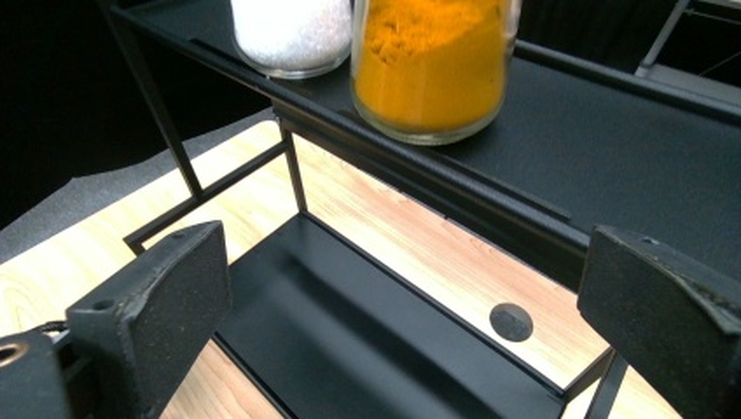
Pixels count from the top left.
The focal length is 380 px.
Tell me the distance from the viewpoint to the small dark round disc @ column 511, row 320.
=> approximately 418 millimeters
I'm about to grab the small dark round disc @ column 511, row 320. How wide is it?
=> approximately 47 millimeters
